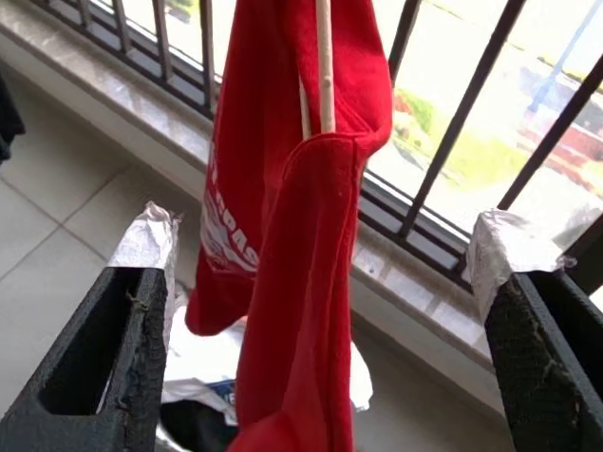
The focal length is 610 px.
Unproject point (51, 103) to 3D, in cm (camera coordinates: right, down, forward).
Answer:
(-71.3, -35.1, 172.9)

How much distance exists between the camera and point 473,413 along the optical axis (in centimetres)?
135.4

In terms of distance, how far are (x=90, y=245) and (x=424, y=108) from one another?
3.002 feet

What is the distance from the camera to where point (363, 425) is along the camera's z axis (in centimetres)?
131.8

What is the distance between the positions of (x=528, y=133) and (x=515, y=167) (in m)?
0.08

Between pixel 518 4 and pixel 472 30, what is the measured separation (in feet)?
0.34

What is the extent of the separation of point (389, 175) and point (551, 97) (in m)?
0.40

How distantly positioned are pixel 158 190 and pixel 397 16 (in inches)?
35.04

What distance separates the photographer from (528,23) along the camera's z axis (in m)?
0.80

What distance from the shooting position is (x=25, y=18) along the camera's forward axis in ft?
4.98

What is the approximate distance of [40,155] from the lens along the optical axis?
1.64 meters

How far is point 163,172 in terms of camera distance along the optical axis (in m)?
1.53

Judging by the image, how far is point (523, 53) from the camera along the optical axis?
33.01 inches

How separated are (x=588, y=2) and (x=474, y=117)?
25.3 centimetres

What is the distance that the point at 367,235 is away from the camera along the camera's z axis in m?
1.24

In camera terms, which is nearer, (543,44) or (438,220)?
(543,44)

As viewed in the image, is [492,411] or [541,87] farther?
[492,411]

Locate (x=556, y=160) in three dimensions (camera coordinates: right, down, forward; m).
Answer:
(0.378, -0.098, 0.925)

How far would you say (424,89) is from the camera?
1008 mm

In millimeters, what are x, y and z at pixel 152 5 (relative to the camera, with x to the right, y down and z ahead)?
(-316, -467, 1299)

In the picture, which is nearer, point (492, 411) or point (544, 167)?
point (544, 167)
